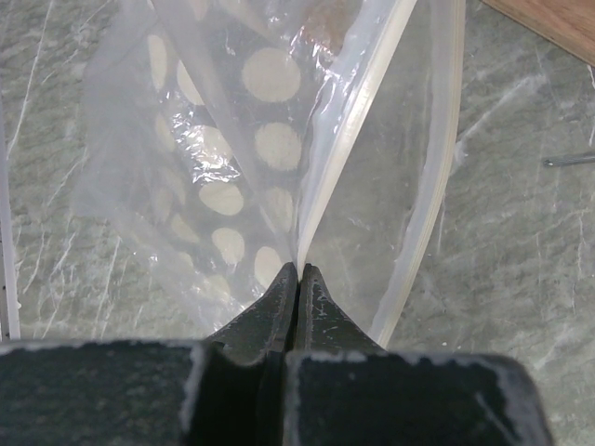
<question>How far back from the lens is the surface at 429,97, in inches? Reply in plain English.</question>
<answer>The estimated depth of the surface at 429,97 from the camera is 12.5 in.</answer>
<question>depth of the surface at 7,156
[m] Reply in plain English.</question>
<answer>The surface at 7,156 sits 0.379 m from the camera.</answer>
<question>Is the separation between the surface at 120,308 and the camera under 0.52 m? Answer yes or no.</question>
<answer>yes</answer>
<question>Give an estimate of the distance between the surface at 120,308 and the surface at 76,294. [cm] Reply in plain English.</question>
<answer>Measured in 3D, the distance from the surface at 120,308 to the surface at 76,294 is 4.3 cm.</answer>
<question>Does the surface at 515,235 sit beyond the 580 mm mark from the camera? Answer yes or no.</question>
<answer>no</answer>
